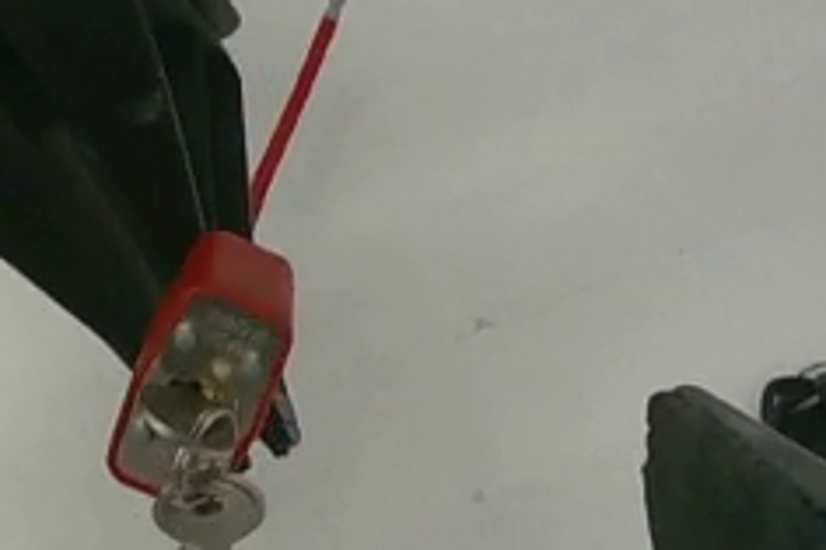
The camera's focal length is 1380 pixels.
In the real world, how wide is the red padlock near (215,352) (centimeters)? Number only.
1.9

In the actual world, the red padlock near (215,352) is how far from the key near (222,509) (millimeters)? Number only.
23

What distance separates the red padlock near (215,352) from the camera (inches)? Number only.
7.6

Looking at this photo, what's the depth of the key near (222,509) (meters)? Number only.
0.195

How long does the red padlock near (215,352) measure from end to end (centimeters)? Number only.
3.7

